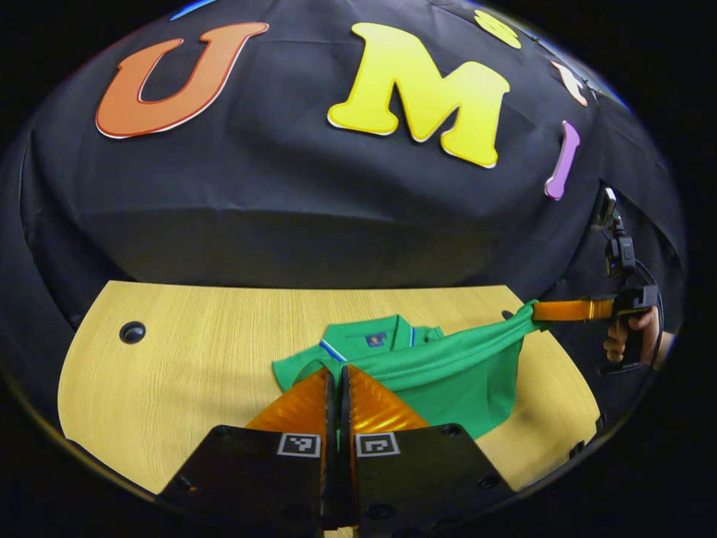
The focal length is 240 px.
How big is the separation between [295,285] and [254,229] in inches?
6.05

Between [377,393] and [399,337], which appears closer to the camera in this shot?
[377,393]

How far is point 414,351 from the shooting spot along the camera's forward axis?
20.1 centimetres

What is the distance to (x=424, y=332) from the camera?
425 millimetres

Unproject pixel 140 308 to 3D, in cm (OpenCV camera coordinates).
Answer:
(-39.9, 8.3, 29.4)

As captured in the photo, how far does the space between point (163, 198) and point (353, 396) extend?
38.7 cm

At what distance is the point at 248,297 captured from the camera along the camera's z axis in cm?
40.8

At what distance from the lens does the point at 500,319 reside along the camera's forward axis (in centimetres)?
51.3

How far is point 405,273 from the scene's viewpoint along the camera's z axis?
0.508 metres

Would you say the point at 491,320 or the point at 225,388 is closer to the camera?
the point at 225,388

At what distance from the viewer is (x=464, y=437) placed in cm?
5.9

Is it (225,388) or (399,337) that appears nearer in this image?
(225,388)

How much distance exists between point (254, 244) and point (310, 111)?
25.6 centimetres

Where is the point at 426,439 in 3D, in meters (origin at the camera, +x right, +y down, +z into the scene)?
(0.026, 0.068, 0.061)

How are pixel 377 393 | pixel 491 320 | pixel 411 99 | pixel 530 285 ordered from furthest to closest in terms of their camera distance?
pixel 530 285
pixel 491 320
pixel 411 99
pixel 377 393

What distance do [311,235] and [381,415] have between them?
338 millimetres

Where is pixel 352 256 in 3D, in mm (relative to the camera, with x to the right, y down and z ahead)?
(-10, -26, 437)

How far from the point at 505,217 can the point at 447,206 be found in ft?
0.557

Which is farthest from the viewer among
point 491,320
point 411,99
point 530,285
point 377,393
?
point 530,285

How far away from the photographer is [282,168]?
30.6cm

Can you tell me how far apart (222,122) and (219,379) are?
414 mm

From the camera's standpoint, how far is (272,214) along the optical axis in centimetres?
34.2

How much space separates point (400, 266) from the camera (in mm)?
489
